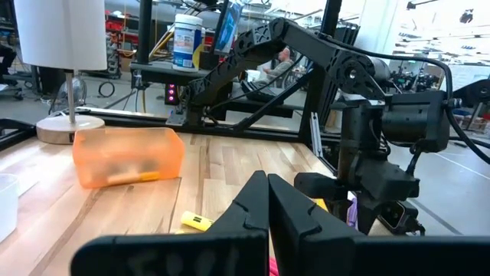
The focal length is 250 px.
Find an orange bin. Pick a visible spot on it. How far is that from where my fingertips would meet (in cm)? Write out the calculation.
Where the fingertips would meet: at (270, 184), depth ≈ 11.0 cm
Orange bin: at (121, 156), depth ≈ 42.1 cm
Forward = object depth - fingertip depth = 42.1 - 11.0 = 31.1 cm
Right of the fingertips ≈ -22.5 cm
Down from the fingertips ≈ 0.7 cm
Straight-line distance = sqrt(forward^2 + right^2 + down^2) = sqrt(31.1^2 + (-22.5)^2 + 0.7^2) = 38.4 cm
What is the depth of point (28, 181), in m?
0.40
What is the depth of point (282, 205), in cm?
7.6
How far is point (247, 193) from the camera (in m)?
0.08
